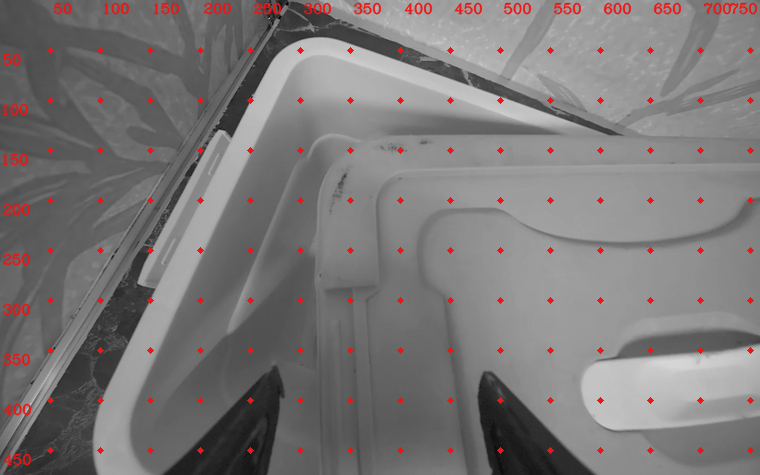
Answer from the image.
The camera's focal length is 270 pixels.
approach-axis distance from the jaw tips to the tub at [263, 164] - 4 inches.
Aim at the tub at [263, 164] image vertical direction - Up.
